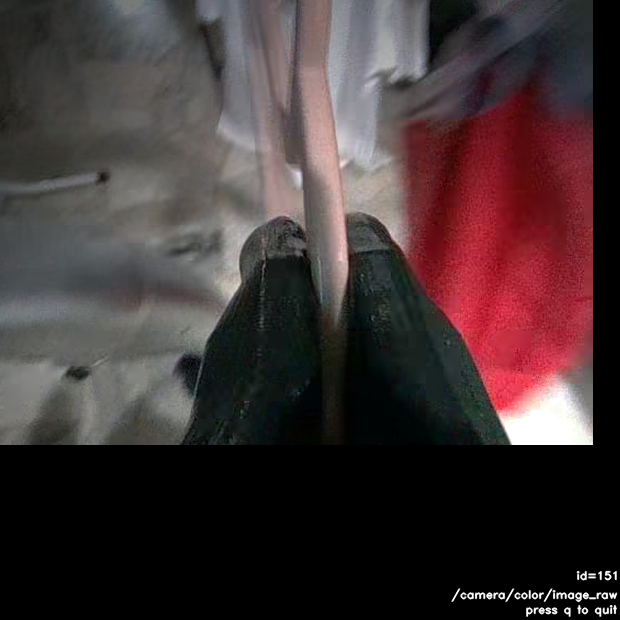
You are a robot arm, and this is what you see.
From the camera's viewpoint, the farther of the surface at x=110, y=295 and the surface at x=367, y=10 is the surface at x=367, y=10.
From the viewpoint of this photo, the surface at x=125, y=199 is 1050mm away.
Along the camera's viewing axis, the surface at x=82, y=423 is 827mm out.
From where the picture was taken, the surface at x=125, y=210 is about 1029mm away.
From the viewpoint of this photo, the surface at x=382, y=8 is 663mm away.
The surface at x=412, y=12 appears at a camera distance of 672mm.
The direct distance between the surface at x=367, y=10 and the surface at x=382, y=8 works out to 28mm.
